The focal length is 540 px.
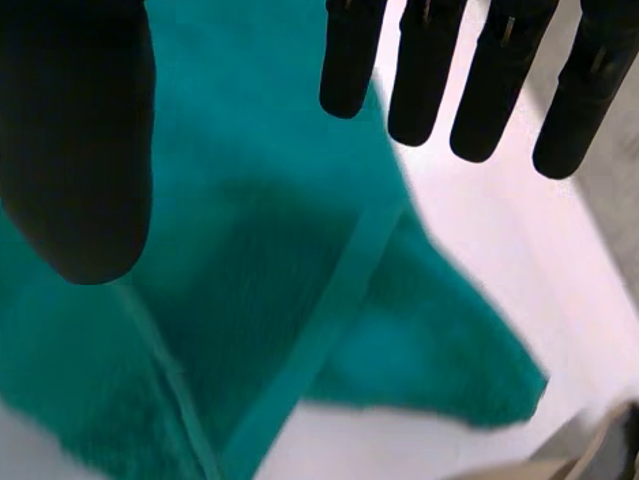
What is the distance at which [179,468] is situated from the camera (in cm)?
18.8

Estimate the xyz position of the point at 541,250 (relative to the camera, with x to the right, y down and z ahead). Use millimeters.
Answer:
(192, 9, 454)

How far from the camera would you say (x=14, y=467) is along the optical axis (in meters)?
0.168

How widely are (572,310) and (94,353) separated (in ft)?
1.283

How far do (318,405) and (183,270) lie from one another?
86 millimetres

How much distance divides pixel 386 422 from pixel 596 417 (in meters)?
0.225

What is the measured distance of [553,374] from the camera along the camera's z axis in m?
0.382

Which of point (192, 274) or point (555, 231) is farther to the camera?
point (555, 231)

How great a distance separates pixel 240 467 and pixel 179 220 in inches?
4.22

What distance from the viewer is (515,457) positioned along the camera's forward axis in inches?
12.40

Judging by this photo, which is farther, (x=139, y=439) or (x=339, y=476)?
(x=339, y=476)

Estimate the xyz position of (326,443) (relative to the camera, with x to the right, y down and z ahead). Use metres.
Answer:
(0.003, 0.092, 0.239)

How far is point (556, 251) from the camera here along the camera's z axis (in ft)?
1.556

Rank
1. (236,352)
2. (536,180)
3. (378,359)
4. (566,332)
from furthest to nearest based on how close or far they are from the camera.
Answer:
(536,180) > (566,332) > (378,359) > (236,352)

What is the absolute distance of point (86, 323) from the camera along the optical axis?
192 mm

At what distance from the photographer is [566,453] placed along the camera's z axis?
0.349 m

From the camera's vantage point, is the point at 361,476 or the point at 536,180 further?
the point at 536,180

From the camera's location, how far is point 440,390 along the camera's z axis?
0.289 meters

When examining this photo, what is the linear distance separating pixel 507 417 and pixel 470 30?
40.7 centimetres

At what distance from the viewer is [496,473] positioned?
24.2cm

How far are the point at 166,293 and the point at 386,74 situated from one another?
10.18 inches

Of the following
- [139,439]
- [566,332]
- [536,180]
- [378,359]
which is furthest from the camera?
[536,180]

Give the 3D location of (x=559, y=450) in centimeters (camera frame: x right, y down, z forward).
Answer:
(16.1, 14.1, 34.6)
